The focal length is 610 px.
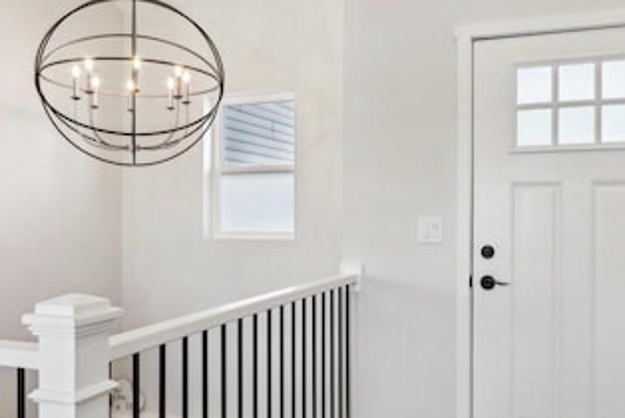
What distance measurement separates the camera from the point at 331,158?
4154 mm

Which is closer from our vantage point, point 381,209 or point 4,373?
point 381,209

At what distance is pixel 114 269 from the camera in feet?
15.9

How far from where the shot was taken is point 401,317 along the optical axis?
287cm

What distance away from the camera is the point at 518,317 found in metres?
2.64

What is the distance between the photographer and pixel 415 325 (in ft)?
9.33

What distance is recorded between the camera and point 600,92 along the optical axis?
8.19 feet

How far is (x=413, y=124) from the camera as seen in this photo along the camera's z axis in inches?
112

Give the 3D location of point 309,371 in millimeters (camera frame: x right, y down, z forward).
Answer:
(-6, 766, 2907)

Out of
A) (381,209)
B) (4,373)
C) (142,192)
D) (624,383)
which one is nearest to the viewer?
(624,383)

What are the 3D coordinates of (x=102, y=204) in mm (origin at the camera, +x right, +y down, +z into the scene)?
(-1563, -40, 4733)

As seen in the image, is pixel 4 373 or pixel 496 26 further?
pixel 4 373

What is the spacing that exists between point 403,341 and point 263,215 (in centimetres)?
185

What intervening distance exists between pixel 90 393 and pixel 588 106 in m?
2.19

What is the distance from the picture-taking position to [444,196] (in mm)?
2788

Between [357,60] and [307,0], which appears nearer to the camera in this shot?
[357,60]

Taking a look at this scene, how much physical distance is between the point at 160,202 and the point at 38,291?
3.42 feet

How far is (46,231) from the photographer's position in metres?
4.29

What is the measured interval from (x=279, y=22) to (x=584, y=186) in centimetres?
258

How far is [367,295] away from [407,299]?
0.65 ft

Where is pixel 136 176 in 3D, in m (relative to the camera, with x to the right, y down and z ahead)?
(-1.35, -0.26, 4.86)

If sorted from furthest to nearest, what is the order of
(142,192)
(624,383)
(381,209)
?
(142,192), (381,209), (624,383)

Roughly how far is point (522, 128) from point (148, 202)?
3.11m
